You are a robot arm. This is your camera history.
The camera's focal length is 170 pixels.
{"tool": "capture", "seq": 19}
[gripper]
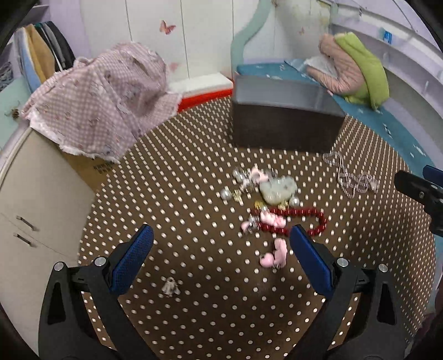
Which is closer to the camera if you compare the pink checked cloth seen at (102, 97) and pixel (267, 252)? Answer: Pixel (267, 252).
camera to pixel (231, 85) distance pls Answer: 110.4 cm.
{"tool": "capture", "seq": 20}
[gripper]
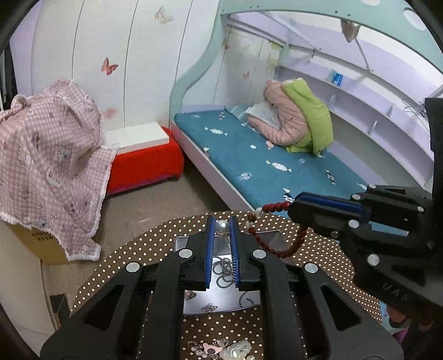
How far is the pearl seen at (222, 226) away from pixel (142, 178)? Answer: 113.1 cm.
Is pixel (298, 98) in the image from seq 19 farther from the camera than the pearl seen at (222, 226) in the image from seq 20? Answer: Yes.
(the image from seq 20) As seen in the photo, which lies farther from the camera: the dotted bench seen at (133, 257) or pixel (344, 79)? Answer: Pixel (344, 79).
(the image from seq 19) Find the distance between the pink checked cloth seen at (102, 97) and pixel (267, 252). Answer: 71.5 cm.
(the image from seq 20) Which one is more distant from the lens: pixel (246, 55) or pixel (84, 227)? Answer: Pixel (246, 55).
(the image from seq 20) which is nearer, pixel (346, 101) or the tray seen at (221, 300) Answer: The tray seen at (221, 300).
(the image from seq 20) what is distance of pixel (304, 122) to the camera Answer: 107.3 cm.
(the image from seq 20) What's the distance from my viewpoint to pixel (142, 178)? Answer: 111.0 cm.
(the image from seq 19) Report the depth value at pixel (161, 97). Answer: 101.1 cm.
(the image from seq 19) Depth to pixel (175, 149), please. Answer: 23.2 cm.
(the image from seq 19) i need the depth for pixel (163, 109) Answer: 101.9 cm.
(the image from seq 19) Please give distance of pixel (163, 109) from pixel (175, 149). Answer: 94.7 cm.
